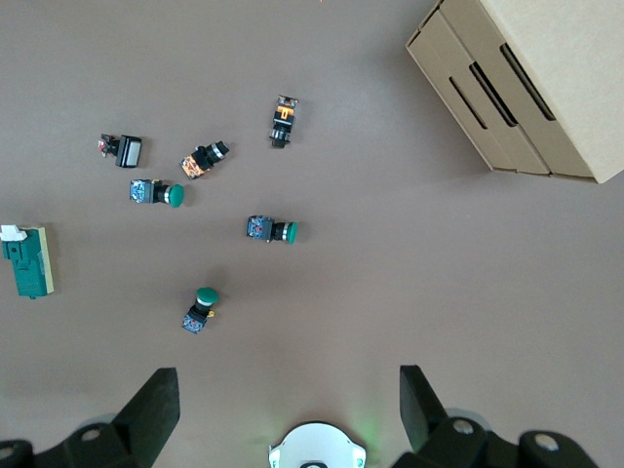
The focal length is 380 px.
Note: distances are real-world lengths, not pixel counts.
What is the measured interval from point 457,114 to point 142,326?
0.653 metres

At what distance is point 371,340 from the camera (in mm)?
686

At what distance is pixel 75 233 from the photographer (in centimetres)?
65.8

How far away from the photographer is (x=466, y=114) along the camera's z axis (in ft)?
1.791

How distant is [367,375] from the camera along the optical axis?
2.303ft

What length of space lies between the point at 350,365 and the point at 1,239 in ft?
2.072

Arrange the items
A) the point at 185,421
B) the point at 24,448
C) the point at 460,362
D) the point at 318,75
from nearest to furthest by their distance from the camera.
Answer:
1. the point at 24,448
2. the point at 318,75
3. the point at 460,362
4. the point at 185,421

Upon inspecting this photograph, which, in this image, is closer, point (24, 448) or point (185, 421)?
point (24, 448)

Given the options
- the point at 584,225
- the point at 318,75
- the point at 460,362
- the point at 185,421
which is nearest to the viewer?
the point at 318,75

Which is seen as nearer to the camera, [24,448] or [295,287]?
[24,448]

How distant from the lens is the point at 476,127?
54.8 centimetres

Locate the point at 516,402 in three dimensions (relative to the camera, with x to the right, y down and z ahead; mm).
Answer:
(380, 314, 704)

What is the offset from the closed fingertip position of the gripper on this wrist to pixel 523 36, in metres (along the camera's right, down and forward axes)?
(0.201, -0.241, 0.176)

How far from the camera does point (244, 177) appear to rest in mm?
628

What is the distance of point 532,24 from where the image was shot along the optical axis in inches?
13.30

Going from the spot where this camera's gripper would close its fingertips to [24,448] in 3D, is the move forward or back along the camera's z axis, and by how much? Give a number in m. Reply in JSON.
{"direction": "back", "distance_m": 0.065}

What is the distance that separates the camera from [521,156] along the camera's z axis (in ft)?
1.579

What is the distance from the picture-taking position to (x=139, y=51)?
1.932 ft

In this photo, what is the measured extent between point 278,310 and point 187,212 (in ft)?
0.768

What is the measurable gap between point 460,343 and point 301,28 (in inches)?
23.48

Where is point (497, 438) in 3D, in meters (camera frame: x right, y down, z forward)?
(0.052, 0.058, 0.106)

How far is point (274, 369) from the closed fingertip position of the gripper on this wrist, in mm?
577

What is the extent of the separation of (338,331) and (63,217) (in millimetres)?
524

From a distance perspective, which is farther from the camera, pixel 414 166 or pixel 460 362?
pixel 460 362

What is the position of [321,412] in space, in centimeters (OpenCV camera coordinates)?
(1.3, 34.1, 72.2)

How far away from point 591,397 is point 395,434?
1.214ft

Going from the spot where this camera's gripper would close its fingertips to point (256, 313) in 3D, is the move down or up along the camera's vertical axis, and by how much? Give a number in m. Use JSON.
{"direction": "down", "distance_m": 0.081}
